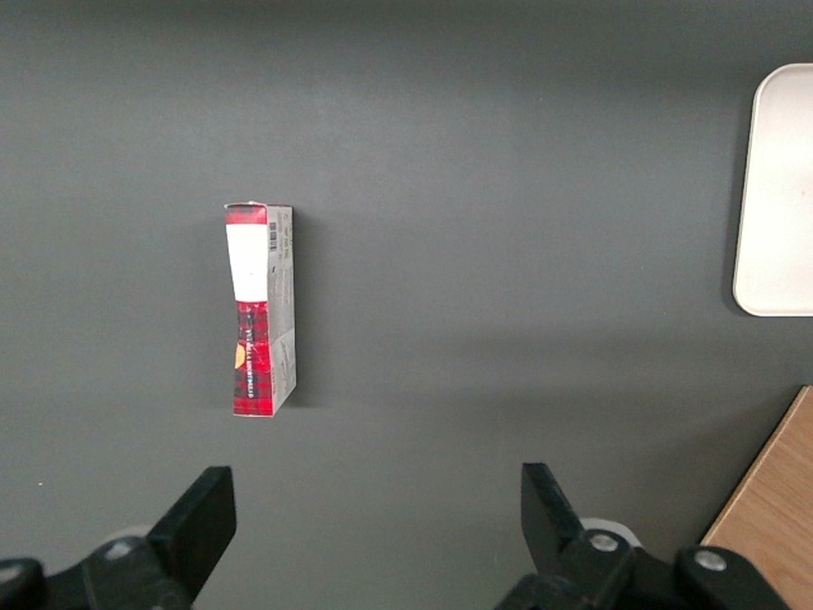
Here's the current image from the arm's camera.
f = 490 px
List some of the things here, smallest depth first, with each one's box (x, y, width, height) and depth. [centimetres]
red and white box: [225, 202, 71, 215]; 44.4 cm
brown wooden board: [702, 386, 111, 224]; 54.2 cm
white tray: [734, 64, 79, 252]; 54.4 cm

